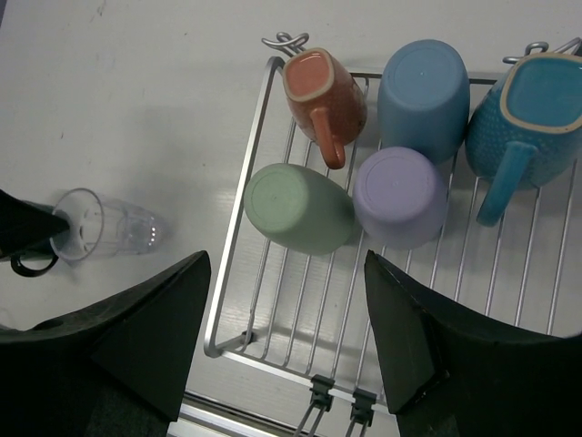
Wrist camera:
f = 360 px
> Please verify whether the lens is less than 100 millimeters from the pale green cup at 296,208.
no
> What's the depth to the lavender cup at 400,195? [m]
Its depth is about 0.234 meters.
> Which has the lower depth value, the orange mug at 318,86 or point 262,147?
Should be the orange mug at 318,86.
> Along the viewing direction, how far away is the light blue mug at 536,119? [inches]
8.5 inches, roughly.
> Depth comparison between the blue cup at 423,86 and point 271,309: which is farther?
Farther: point 271,309
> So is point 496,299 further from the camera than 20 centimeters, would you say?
yes
